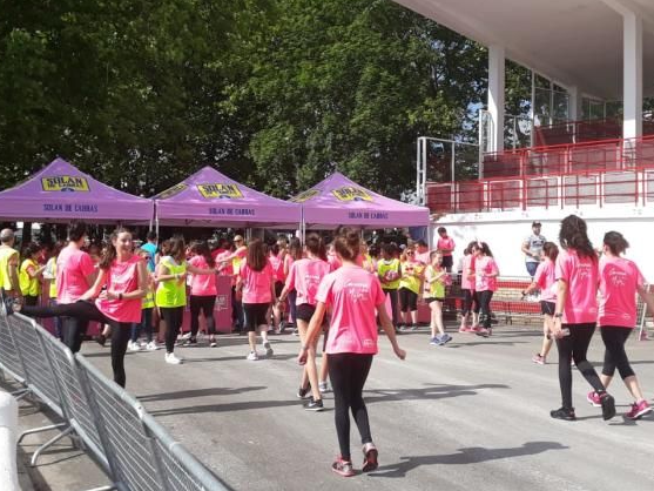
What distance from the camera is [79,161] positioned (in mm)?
28801

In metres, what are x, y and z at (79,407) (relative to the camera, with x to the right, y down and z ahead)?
(-1.64, 1.07, 5.82)

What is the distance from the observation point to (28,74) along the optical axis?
19686mm

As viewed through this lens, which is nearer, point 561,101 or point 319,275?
point 319,275

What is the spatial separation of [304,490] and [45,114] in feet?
59.4

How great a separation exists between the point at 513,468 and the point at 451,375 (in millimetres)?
4710

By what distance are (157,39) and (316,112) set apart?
37.7 feet

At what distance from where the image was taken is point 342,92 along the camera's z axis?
33.9 meters

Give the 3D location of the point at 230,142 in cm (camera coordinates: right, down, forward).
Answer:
(-454, -485, 4127)

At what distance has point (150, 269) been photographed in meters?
14.3

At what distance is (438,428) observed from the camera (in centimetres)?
821

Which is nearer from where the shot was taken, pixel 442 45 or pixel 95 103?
pixel 95 103

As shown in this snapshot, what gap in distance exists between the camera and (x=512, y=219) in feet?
76.4

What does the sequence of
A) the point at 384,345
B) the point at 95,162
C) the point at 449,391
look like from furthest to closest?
the point at 95,162 > the point at 384,345 > the point at 449,391

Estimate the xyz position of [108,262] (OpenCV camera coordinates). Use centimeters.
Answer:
(-254, 20, 1016)

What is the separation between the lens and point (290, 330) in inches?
693

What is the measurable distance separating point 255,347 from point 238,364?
24.5 inches

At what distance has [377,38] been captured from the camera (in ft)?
110

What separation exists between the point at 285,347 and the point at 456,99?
22568 mm

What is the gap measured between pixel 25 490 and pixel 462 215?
2003cm

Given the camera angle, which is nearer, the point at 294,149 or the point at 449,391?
the point at 449,391

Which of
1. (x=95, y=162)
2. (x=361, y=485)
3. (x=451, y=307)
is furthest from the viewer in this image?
(x=95, y=162)

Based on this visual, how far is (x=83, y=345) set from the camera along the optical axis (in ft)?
46.2
